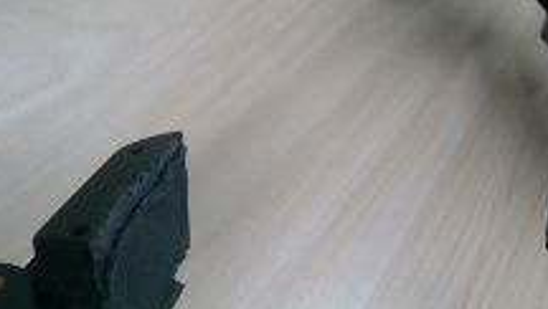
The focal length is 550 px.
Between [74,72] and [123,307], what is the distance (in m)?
0.119

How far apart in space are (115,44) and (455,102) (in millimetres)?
175

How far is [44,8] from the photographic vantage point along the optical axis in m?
0.181

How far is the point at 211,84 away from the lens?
0.203 metres

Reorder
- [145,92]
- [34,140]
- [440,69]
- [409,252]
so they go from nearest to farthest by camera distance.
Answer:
1. [34,140]
2. [145,92]
3. [409,252]
4. [440,69]

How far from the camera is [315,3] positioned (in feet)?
0.836

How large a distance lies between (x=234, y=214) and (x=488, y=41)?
0.225 meters

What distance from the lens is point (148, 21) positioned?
20.0cm

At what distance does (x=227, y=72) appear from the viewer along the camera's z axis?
209 millimetres

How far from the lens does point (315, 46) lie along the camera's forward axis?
24.2 centimetres

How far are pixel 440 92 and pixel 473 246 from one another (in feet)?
0.271

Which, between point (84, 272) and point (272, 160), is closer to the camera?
point (84, 272)

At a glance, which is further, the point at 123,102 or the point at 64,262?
the point at 123,102

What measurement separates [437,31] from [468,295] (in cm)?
15.0

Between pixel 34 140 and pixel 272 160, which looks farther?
pixel 272 160

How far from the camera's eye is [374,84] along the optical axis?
0.252 meters

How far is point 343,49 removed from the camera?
0.252 metres

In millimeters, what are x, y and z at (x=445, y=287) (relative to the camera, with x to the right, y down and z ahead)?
(70, 54, 221)

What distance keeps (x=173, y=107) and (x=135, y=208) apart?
11.4 cm

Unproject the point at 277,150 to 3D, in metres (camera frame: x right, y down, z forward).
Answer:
(0.002, -0.002, 0.206)

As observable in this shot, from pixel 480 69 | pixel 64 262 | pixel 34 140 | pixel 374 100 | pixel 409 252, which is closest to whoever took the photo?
pixel 64 262

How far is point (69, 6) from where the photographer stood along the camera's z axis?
0.186 meters

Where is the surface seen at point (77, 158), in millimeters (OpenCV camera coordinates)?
(-56, 1, 165)
